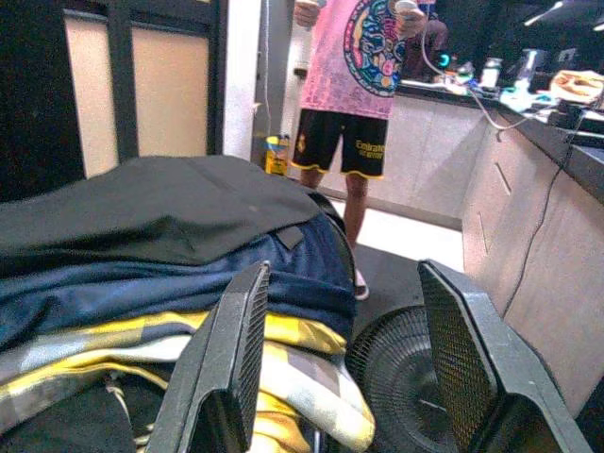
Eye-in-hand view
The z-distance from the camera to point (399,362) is 62.3 centimetres.
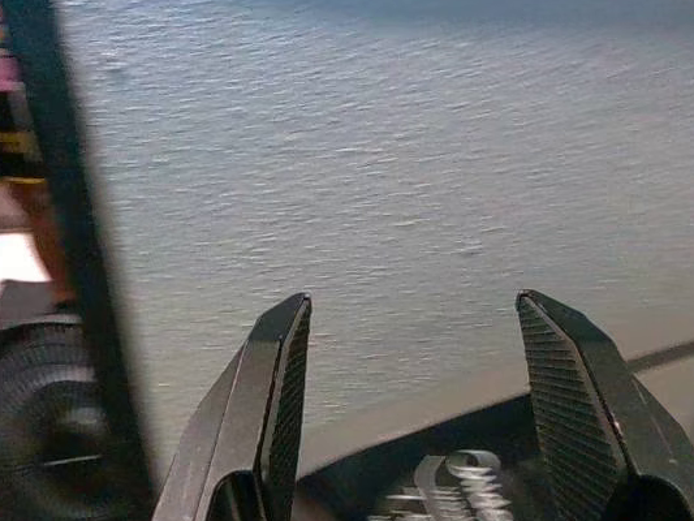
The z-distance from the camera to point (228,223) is 29.2 centimetres.
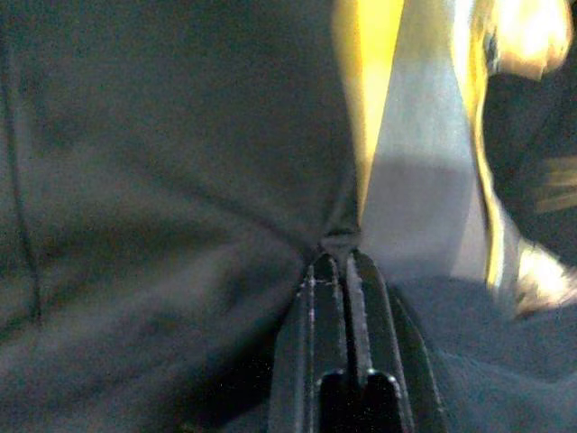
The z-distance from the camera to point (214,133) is 8.7 centimetres.
